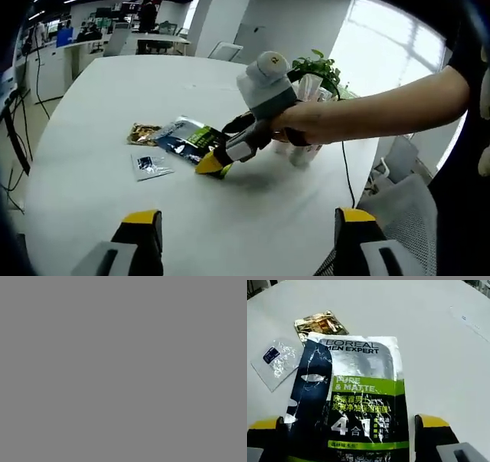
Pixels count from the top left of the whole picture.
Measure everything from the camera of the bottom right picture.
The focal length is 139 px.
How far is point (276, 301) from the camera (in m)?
0.267
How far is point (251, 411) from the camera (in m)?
0.121
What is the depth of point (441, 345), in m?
0.179
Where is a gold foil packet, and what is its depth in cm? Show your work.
Pixel: (317, 324)
Edges: (295, 329), (339, 322)
Size in pixels = √((339 − 295)² + (329 − 322)²) = 45 px
Real size ≈ 6.8 cm
Distance = focal length × real size / size in pixels = 139 × 6.8 / 45 = 21.0 cm
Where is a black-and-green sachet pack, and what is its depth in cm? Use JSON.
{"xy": [348, 404], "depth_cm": 12.6}
